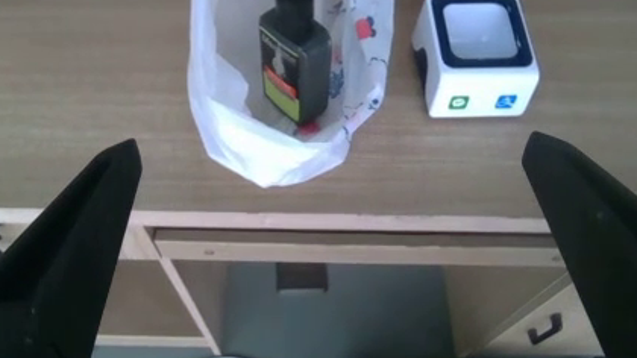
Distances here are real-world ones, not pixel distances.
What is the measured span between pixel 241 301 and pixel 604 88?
2.678 feet

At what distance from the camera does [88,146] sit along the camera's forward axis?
0.450m

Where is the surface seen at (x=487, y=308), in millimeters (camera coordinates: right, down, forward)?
(296, 229, 900)

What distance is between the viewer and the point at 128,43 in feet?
1.725

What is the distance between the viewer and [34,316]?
76 mm

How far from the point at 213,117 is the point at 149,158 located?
11.6 cm

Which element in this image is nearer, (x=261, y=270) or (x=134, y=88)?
(x=134, y=88)

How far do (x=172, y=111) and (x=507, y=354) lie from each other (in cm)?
81.4

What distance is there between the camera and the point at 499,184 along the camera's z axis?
46.2 centimetres

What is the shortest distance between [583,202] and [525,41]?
1.352 ft

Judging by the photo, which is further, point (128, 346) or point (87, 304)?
point (128, 346)

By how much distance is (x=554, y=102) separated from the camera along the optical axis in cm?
52.0

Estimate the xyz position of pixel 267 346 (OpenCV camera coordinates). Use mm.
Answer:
(-109, 355, 1049)

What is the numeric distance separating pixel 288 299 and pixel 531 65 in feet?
2.581

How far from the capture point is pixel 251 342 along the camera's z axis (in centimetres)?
105.0

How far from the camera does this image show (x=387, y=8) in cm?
47.9

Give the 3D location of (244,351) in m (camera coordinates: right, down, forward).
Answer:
(-0.156, 0.363, 1.039)

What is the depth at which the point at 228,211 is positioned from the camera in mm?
423

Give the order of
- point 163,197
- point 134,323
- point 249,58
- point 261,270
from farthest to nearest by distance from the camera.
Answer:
point 261,270 > point 134,323 > point 249,58 > point 163,197

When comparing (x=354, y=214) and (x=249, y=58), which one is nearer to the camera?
(x=354, y=214)

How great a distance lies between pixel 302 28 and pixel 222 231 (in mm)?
233

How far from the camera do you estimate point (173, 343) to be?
0.999 meters

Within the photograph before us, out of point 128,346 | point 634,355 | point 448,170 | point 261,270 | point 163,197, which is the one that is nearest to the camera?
point 634,355
